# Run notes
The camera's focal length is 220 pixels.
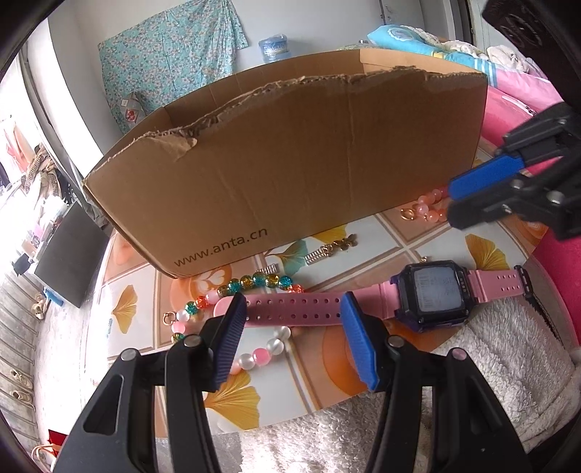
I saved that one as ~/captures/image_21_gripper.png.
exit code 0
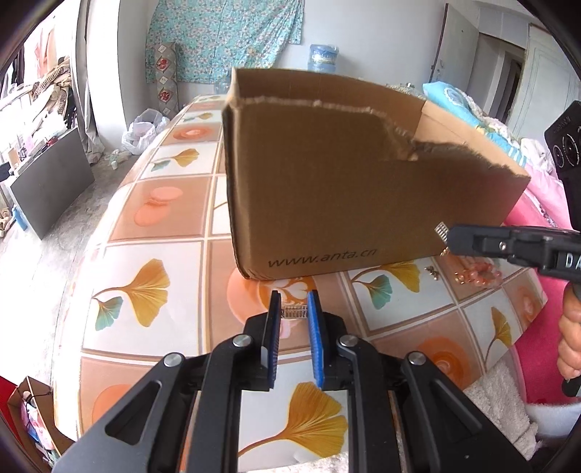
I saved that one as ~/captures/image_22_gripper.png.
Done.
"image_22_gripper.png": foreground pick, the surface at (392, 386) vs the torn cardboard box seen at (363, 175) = surface at (392, 386)
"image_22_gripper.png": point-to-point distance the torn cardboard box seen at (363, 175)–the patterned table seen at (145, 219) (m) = 0.186
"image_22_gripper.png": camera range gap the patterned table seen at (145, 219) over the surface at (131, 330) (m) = 0.064
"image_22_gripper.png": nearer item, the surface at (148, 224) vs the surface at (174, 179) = surface at (148, 224)
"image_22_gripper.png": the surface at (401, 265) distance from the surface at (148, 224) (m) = 0.223
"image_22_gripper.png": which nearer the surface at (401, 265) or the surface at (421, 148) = surface at (421, 148)
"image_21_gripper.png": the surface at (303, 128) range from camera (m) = 0.114
